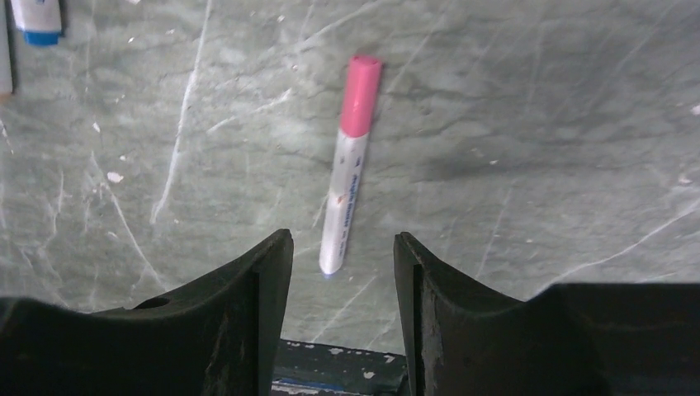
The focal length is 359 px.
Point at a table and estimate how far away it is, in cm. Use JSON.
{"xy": [536, 123], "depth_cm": 14.9}
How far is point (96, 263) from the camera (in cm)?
23.0
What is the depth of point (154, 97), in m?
0.16
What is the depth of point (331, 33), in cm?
13.4
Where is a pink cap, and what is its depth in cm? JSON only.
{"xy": [362, 95], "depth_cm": 14.0}
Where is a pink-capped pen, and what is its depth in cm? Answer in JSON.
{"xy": [350, 189], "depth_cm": 17.1}
